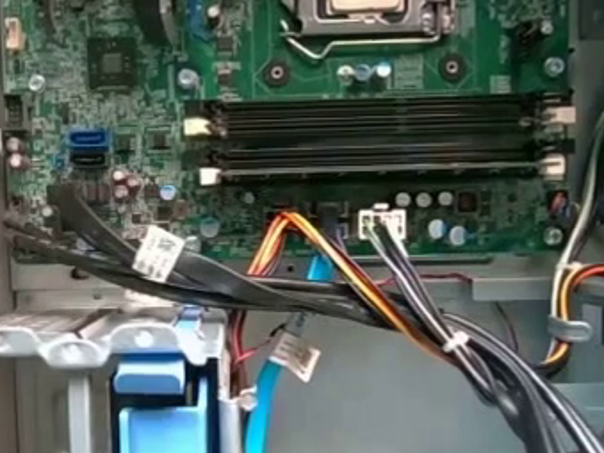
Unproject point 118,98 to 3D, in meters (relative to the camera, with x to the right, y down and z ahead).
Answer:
(-0.080, -0.056, 0.306)

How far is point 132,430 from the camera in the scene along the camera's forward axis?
0.17 meters

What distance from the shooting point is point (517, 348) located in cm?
33.7

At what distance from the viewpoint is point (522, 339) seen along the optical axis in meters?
0.34

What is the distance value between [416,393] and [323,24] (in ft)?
0.56

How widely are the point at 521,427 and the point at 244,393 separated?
96 mm

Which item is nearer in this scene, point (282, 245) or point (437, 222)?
point (282, 245)

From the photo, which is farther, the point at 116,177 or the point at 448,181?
the point at 448,181

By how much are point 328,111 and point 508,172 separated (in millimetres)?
80

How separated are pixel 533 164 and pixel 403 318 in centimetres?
8.9

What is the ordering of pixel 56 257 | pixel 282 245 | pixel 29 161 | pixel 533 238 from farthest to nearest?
pixel 533 238, pixel 29 161, pixel 282 245, pixel 56 257

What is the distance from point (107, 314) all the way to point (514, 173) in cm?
18.0

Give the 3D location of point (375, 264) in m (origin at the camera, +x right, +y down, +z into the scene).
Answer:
(0.031, 0.017, 0.309)

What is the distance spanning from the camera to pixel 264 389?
10.52 inches

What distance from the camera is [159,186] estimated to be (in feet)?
1.00

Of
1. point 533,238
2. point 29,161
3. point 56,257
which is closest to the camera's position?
point 56,257

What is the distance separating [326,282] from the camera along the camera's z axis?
271 mm

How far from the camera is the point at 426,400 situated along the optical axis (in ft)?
1.11

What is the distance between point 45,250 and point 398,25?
17.4 centimetres

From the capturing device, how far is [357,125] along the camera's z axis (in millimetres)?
309

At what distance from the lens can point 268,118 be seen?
30.5cm

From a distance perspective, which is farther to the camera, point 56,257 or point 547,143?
point 547,143

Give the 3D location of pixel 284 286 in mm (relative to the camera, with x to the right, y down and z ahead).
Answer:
(-7, 22, 260)
